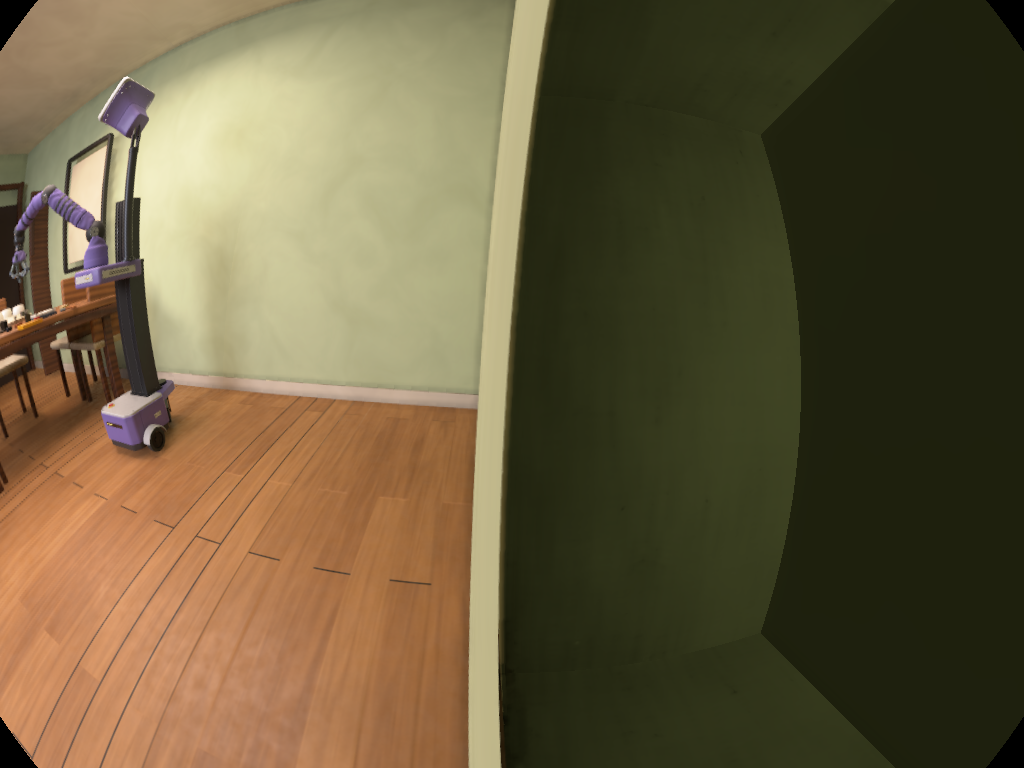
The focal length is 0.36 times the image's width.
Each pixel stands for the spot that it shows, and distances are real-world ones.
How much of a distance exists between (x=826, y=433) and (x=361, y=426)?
6.551ft

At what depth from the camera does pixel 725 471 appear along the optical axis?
4.15 inches

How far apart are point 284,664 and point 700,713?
3.402ft

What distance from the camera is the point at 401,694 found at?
633 mm

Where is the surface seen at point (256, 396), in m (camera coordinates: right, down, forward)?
(-1.670, 0.082, 2.004)

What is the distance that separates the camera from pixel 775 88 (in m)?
0.066

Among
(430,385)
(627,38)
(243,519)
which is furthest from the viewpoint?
(430,385)

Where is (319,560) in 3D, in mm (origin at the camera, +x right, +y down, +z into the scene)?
(-626, 574, 988)

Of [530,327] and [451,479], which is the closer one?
[530,327]

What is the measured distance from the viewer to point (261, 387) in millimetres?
2051

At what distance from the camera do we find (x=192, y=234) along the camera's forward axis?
1.645 meters

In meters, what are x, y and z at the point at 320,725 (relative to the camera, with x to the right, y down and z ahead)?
(-0.438, 0.781, 0.497)

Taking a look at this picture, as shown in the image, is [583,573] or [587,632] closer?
[587,632]

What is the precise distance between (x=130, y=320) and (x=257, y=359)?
934 mm

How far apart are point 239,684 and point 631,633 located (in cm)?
103.5

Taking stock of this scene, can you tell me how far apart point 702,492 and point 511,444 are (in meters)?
0.724

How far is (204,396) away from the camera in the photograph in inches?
74.39

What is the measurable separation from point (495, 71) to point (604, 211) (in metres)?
2.024

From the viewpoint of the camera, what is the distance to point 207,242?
168.4 cm

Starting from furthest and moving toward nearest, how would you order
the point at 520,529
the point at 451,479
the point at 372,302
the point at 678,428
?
the point at 372,302
the point at 451,479
the point at 520,529
the point at 678,428

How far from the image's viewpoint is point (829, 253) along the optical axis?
6.3cm

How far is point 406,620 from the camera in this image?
850 millimetres

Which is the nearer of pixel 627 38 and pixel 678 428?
pixel 678 428
